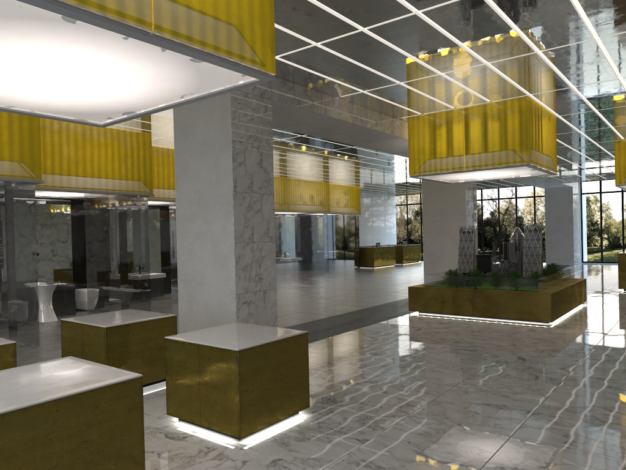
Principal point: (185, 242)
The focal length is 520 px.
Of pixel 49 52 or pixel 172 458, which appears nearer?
pixel 49 52

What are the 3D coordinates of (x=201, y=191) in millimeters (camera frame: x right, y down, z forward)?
(316, -1049, 10717)

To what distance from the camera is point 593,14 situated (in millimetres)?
8358

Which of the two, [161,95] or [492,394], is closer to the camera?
[161,95]

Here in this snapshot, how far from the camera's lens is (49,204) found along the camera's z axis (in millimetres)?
16813

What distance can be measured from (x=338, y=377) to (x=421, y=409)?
1872mm

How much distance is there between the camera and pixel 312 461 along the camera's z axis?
5.73 m

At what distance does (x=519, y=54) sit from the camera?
10.1 metres

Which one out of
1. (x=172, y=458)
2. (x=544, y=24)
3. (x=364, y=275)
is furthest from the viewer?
(x=364, y=275)

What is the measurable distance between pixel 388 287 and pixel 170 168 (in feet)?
38.8

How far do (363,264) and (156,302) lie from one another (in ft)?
74.5

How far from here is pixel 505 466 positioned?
549 centimetres

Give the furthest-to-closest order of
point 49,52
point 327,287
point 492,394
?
point 327,287, point 492,394, point 49,52

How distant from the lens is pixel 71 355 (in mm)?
8704

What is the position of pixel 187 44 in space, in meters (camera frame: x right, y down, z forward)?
(0.02, -1.74, 4.58)

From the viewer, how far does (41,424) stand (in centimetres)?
434

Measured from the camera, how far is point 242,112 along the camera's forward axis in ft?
34.0

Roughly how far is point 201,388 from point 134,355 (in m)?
2.08

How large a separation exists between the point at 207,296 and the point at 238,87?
5671 millimetres

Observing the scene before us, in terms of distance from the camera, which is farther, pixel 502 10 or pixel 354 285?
pixel 354 285

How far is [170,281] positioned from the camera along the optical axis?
2366 cm

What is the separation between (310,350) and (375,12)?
263 inches

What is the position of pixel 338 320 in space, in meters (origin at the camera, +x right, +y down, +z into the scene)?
(4.41, 2.24, 15.11)
